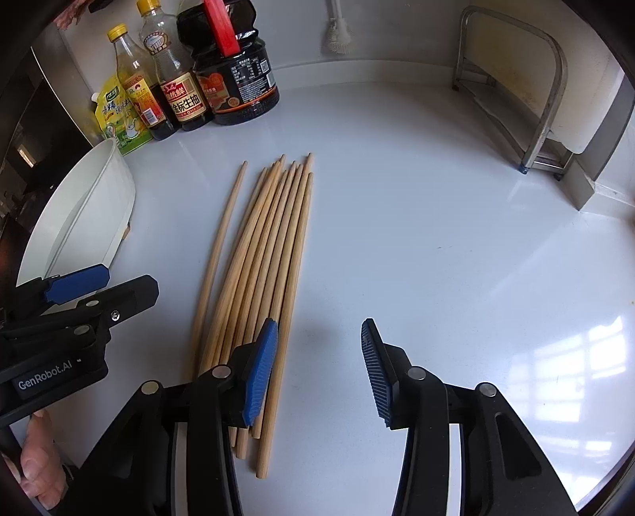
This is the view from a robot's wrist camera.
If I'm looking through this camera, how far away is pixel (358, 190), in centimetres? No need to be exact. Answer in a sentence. From the viewpoint of this photo, pixel (358, 190) is 19 centimetres away.
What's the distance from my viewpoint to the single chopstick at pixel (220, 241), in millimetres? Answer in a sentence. In this image, the depth of the single chopstick at pixel (220, 241) is roughly 188 millimetres.
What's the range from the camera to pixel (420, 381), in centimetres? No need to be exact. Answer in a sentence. The z-distance from the camera to pixel (420, 381) is 7 centimetres.
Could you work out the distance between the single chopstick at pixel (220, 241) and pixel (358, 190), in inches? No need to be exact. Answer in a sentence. In the real scene, the single chopstick at pixel (220, 241) and pixel (358, 190) are separated by 5 inches, point to point.
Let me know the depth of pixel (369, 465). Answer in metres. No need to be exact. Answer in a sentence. Along the camera's viewing axis, pixel (369, 465) is 0.11 metres out.
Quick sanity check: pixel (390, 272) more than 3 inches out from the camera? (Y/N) Y
